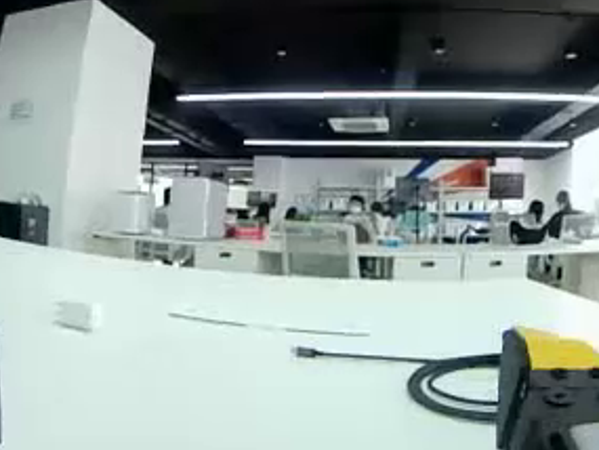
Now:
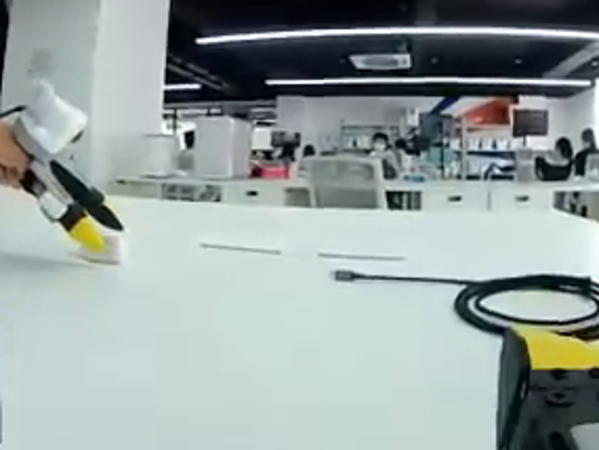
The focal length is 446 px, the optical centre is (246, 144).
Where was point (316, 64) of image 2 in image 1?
[294, 125]
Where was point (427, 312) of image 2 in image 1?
[386, 389]
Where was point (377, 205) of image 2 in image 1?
[348, 272]
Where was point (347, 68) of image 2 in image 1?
[326, 130]
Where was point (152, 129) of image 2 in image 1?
[129, 185]
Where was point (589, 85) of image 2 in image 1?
[567, 146]
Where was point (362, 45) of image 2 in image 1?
[341, 108]
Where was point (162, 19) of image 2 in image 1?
[145, 75]
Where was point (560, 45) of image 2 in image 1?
[537, 107]
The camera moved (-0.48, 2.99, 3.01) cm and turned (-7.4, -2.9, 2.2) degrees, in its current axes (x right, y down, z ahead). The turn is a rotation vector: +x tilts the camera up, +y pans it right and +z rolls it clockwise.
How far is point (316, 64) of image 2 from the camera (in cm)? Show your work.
Match in image 1: (294, 125)
Lens distortion: small
Corrected for the turn = (294, 125) rotated by (7.4, 2.9, -2.2) degrees = (316, 64)
Shift in x = 316 - 316 = 0 px, too small to triangulate
Depth ≈ 556.3 cm
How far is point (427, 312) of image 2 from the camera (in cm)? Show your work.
Match in image 1: (386, 389)
Lens distortion: too large to triangulate
Depth ≈ 34.4 cm
